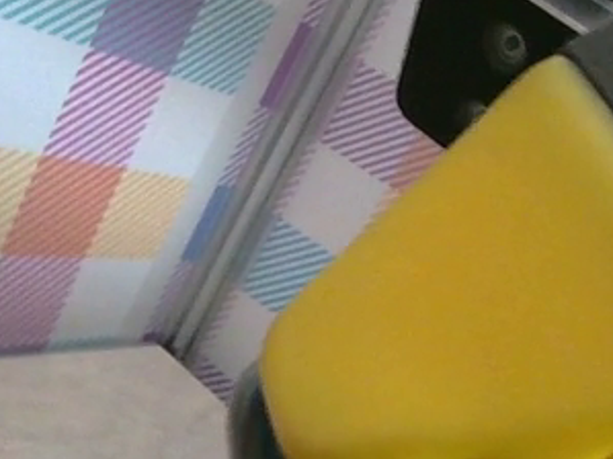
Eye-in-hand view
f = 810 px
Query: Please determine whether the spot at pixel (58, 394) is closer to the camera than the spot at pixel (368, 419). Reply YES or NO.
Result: NO
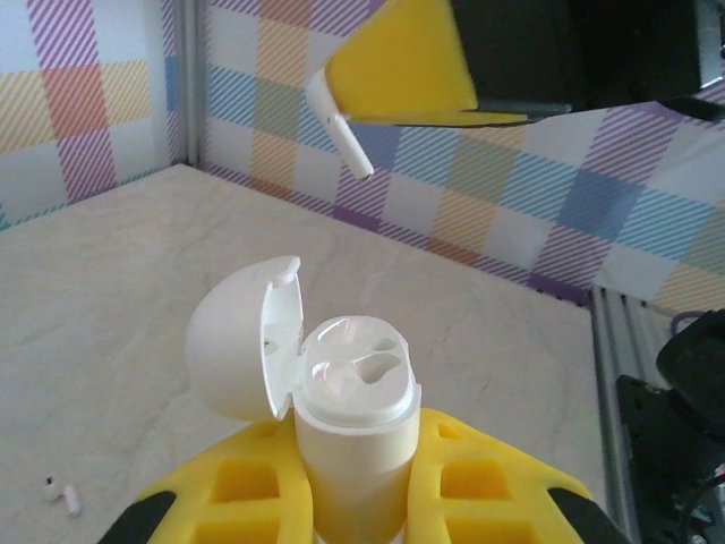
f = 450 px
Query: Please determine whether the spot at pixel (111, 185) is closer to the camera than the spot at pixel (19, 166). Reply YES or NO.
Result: NO
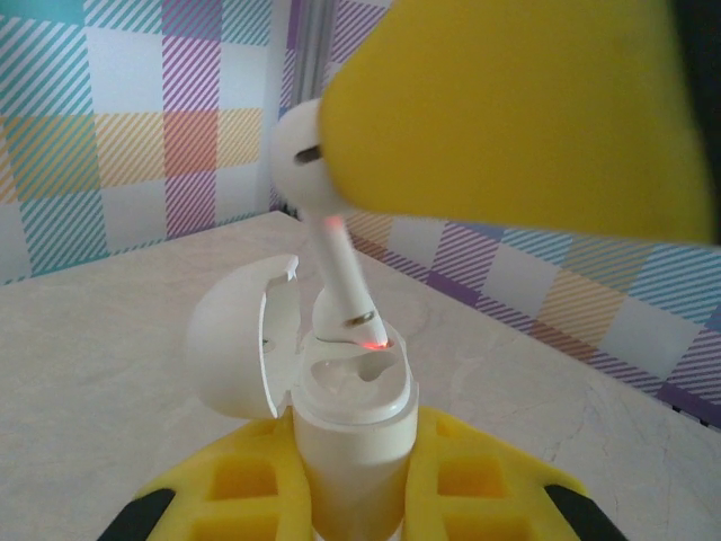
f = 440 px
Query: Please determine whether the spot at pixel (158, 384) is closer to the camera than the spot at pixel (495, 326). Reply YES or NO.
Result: YES
